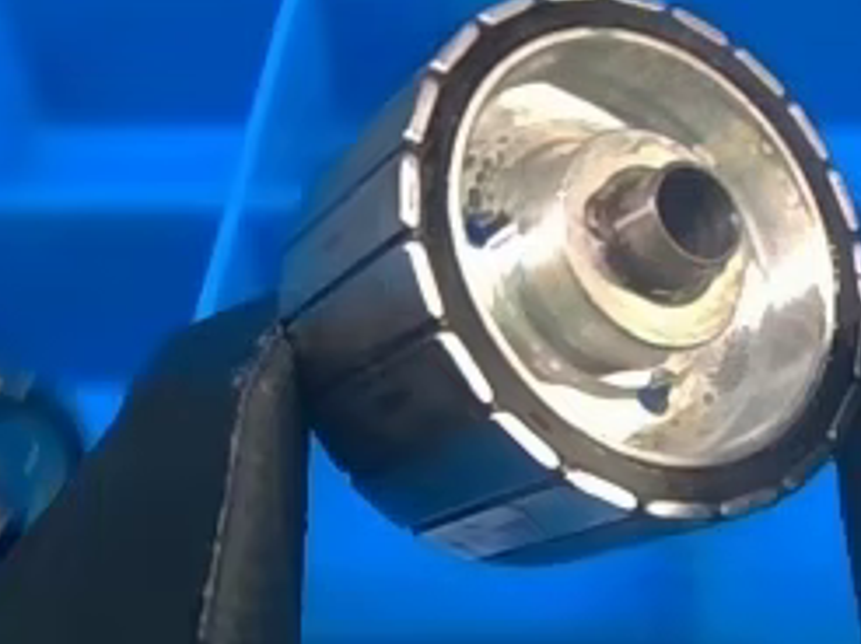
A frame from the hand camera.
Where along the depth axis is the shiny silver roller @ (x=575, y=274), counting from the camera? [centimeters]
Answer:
In camera coordinates, the shiny silver roller @ (x=575, y=274) has a depth of 9.2 cm.
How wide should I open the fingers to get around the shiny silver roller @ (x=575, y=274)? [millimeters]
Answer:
To grasp the shiny silver roller @ (x=575, y=274), the gripper must open about 43 mm.
